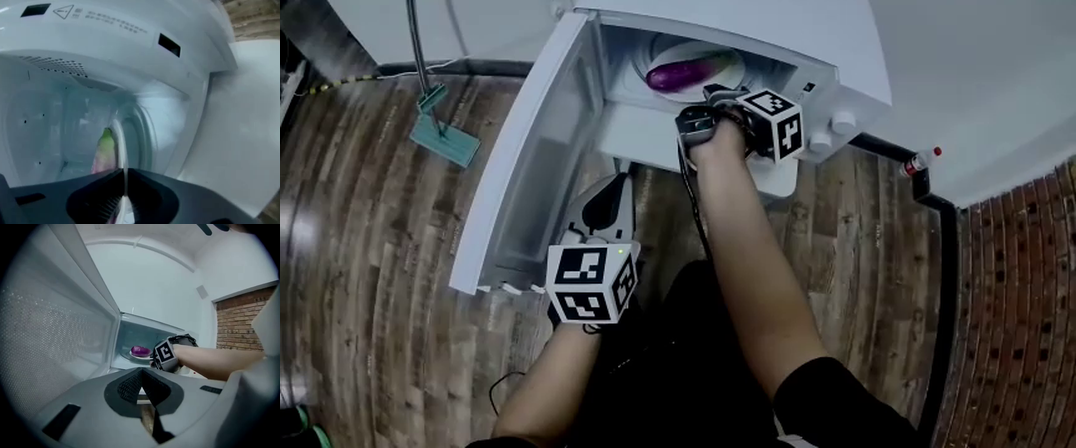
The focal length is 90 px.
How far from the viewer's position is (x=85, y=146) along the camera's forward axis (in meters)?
0.252

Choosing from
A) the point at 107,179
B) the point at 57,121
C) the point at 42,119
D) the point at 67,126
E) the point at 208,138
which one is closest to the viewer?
the point at 107,179

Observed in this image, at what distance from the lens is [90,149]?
10.11 inches

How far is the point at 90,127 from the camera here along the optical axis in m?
0.253

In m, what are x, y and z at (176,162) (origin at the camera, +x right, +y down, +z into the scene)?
(0.053, 0.070, 0.113)

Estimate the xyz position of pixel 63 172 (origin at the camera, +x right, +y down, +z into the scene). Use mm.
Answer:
(-250, 198, 191)

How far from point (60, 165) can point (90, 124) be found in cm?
18.6

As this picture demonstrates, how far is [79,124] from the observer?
24.1 cm

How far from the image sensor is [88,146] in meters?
0.255

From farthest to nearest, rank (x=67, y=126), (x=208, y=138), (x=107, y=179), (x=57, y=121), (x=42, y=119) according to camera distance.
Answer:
(x=67, y=126)
(x=57, y=121)
(x=42, y=119)
(x=208, y=138)
(x=107, y=179)

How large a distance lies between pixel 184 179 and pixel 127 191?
0.278 feet

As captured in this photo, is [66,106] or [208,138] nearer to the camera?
[208,138]

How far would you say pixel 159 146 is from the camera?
5.10 inches

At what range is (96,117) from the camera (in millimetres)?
255

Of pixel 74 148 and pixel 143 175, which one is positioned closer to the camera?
pixel 143 175

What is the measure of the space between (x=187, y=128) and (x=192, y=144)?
28 mm

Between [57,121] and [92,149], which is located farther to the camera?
[92,149]

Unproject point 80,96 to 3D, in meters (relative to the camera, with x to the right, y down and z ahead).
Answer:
(-0.174, -0.051, 0.234)

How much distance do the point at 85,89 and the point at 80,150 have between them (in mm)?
204

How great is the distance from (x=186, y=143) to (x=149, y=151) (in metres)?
0.059

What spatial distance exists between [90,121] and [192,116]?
0.867ft

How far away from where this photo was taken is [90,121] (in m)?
0.250

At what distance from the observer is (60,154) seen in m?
0.211
